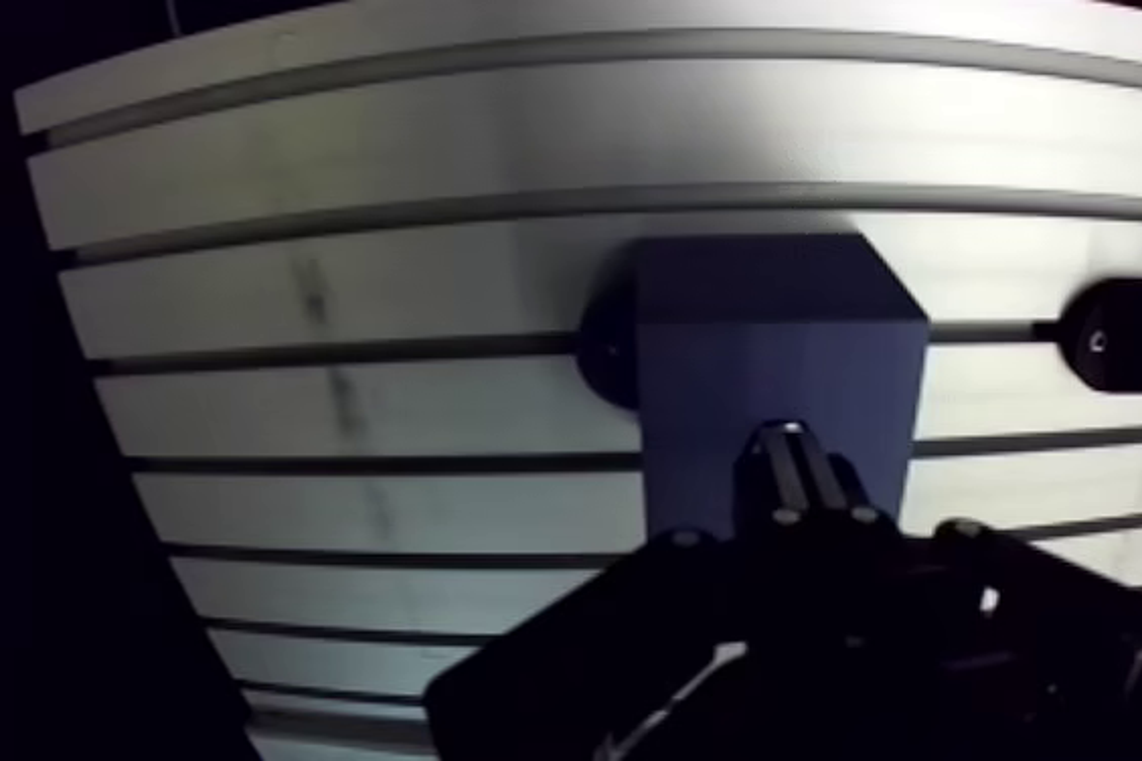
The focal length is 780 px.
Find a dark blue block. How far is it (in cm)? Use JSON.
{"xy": [782, 318], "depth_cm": 19.1}
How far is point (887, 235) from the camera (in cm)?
24.9
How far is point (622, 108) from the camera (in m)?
0.23
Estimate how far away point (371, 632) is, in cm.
34.8
